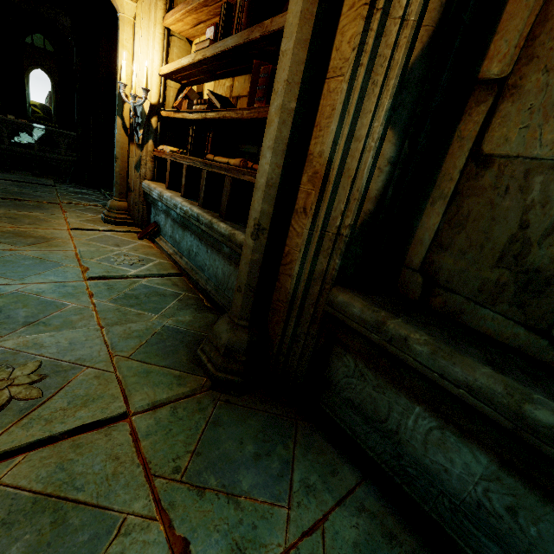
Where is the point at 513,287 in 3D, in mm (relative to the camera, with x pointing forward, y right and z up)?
(1380, 1179, -54)

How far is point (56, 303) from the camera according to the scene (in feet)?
7.55

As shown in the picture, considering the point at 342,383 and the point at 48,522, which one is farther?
the point at 342,383

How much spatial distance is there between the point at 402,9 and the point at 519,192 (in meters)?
1.00

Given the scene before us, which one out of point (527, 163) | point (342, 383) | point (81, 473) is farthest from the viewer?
point (342, 383)

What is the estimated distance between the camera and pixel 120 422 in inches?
57.4

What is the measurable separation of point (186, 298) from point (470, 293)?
95.8 inches

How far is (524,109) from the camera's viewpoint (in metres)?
1.32

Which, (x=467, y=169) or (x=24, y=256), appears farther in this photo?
(x=24, y=256)

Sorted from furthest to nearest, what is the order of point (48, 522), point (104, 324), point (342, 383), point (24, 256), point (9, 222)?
point (9, 222), point (24, 256), point (104, 324), point (342, 383), point (48, 522)

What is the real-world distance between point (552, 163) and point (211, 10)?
3657 millimetres

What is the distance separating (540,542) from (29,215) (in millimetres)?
6025

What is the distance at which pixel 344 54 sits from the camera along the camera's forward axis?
4.41 feet

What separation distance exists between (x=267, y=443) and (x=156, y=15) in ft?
17.3

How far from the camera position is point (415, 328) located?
4.38 ft

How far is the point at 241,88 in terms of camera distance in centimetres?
321

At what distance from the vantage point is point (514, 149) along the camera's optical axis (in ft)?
4.44

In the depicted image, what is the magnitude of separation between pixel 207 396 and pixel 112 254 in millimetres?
2506

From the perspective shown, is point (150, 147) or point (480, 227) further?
point (150, 147)

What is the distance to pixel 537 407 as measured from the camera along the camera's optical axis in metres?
0.98

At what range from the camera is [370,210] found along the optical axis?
4.95ft

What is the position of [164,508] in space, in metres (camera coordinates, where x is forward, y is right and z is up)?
(1.15, -0.47, -0.96)

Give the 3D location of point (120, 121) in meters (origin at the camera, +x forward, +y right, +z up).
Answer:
(4.22, -2.38, 2.37)
